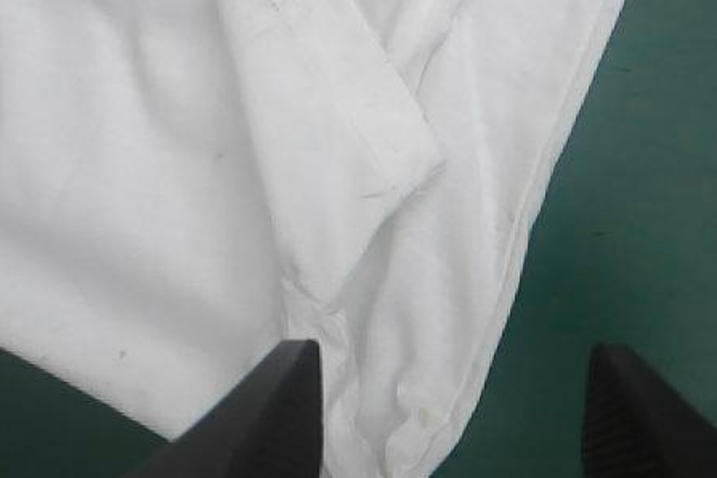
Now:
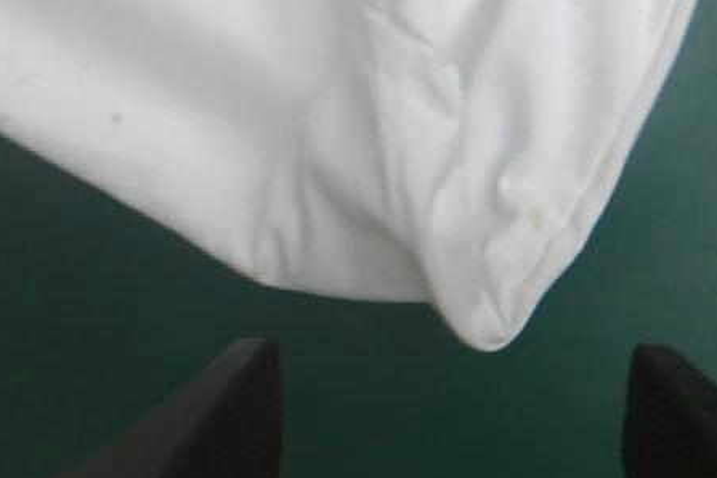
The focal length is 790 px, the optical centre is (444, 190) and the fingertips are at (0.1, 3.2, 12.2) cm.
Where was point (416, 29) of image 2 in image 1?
[309, 292]
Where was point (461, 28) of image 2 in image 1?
[341, 288]
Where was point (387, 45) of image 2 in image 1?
[293, 303]
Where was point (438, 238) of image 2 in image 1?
[336, 439]
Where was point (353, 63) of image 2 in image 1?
[283, 309]
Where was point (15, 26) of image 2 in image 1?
[52, 291]
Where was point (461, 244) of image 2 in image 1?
[355, 441]
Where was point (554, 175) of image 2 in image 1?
[437, 382]
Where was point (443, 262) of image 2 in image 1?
[341, 457]
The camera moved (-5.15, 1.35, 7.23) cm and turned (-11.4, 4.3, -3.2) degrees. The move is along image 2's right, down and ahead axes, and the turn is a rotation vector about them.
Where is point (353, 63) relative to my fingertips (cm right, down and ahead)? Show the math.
Same point in image 1: (283, 309)
Lens distortion: small
Without the rotation = (283, 309) rotated by (11.4, -4.3, 3.2) degrees = (220, 141)
Parallax in x = 220 - 353 = -133 px
Pixels from centre = 220 - 444 = -224 px
Depth = (focal length · move right - pixels from centre · move ahead) / parallax = (790 · (-5.15) - (-224) · 7.23) / (-133) = (-4068.5 - (-1619.52)) / (-133) = -2448.98 / (-133) = 18.4 cm
Right of the camera = (x - centre x) · depth / focal length = (353 - 444) · 18.4 / 790 = -2.1 cm
Down from the camera = (y - centre y) · depth / focal length = (63 - 190) · 18.4 / 790 = -3.0 cm
From the fingertips = (right, down, depth) - fingertips = (-2.1, -3.0, 18.4) - (0.1, 3.2, 12.2) = (-2.2, -6.2, 6.2) cm
Would closing now pinch that exact spot? no
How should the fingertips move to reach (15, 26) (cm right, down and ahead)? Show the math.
Same point in image 1: (52, 291)
Lens distortion: small
Without the rotation = (52, 291) rotated by (11.4, -4.3, 3.2) degrees = (-25, 109)
Parallax in y = 109 - 26 = 83 px
Pixels from centre = 109 - 190 = -81 px
Depth = (focal length · move down - pixels from centre · move ahead) / parallax = (790 · 1.35 - (-81) · 7.23) / 83 = (1066.5 - (-585.63)) / 83 = 1652.13 / 83 = 19.9 cm
Right of the camera ≈ -10.6 cm
Down from the camera ≈ -4.1 cm
From the fingertips = (right, down, depth) - fingertips = (-10.6, -4.1, 19.9) - (0.1, 3.2, 12.2) = (-10.7, -7.3, 7.7) cm
Would closing now pinch that exact spot? no
